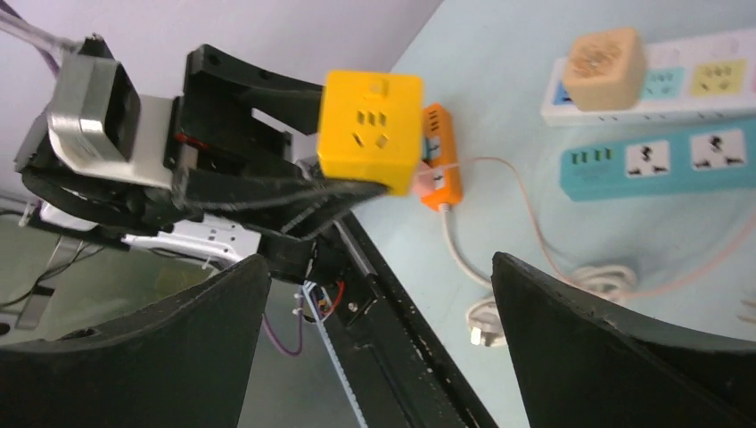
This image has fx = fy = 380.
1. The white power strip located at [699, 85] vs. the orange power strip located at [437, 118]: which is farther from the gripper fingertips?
The orange power strip
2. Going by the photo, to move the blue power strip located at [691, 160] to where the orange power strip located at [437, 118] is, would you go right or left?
Left
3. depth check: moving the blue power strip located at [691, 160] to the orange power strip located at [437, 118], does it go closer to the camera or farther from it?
Farther
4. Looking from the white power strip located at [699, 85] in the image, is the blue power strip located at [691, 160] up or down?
Down
